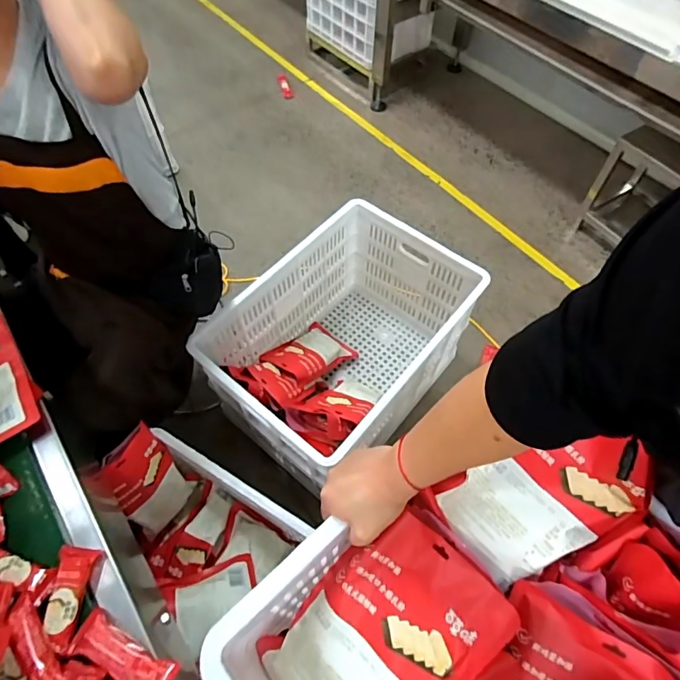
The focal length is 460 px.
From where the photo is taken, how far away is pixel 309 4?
84.82 inches

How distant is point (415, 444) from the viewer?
0.413 metres

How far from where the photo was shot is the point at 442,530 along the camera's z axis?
519mm

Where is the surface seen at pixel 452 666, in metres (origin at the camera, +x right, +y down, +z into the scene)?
(0.112, 0.328, 0.464)

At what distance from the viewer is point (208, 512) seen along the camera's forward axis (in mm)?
1037

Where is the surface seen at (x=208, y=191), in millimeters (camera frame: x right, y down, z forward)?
(-509, -572, 1789)

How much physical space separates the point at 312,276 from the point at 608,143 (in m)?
1.465

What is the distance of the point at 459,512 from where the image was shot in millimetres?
531

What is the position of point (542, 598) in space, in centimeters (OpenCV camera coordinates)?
(21.2, 27.1, 48.5)

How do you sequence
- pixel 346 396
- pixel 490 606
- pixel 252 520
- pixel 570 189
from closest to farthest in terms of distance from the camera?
pixel 490 606, pixel 252 520, pixel 346 396, pixel 570 189

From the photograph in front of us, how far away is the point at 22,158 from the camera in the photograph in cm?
73.3

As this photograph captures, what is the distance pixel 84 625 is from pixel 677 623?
681 mm

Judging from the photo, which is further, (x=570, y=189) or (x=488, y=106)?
(x=488, y=106)

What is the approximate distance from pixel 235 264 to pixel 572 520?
1415 mm

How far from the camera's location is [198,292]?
3.275 feet

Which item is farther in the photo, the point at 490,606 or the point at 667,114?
the point at 667,114

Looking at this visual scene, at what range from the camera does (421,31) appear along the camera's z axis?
2.066 metres

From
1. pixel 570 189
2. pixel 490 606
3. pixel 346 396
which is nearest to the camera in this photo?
pixel 490 606

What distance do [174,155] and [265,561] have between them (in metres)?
1.696

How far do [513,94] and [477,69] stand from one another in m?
0.250

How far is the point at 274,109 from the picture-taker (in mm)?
2117

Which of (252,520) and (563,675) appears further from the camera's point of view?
(252,520)

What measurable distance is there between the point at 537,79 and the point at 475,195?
62.3cm
